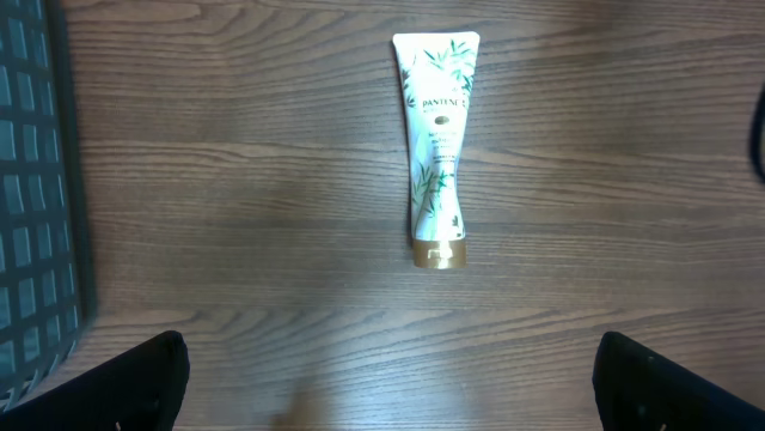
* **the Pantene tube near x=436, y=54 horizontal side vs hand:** right
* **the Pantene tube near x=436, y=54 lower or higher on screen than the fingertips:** higher
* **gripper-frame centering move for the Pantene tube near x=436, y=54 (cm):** 4.8 to the right, then 5.0 up
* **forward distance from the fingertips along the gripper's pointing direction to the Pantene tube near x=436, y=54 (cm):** 30.2
